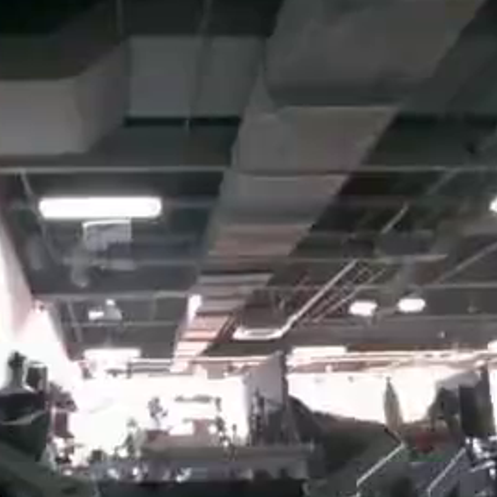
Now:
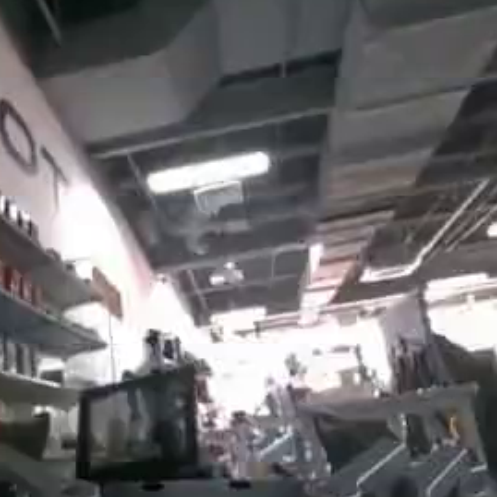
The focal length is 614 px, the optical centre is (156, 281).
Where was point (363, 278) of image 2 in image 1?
[235, 335]
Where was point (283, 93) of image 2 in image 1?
[183, 145]
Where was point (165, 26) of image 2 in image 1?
[78, 56]
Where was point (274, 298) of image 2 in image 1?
[150, 342]
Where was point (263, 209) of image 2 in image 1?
[149, 253]
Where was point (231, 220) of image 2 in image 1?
[117, 259]
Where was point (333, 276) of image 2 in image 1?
[208, 328]
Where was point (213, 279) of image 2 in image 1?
[91, 314]
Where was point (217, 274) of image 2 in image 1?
[96, 309]
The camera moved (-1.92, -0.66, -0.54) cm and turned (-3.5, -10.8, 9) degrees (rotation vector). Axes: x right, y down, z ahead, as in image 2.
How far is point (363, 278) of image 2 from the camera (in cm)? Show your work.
Match in image 1: (235, 335)
Lens distortion: small
Corrected for the turn = (235, 335) rotated by (3.5, 10.8, -9) degrees = (361, 276)
Parallax in x = 361 - 363 = -2 px, too small to triangulate
Estimated depth ≈ 209.7 cm
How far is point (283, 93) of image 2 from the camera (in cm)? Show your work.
Match in image 1: (183, 145)
Lens distortion: small
Corrected for the turn = (183, 145) rotated by (3.5, 10.8, -9) degrees = (276, 89)
Parallax in x = 276 - 283 = -7 px, too small to triangulate
Estimated depth ≈ 157.2 cm
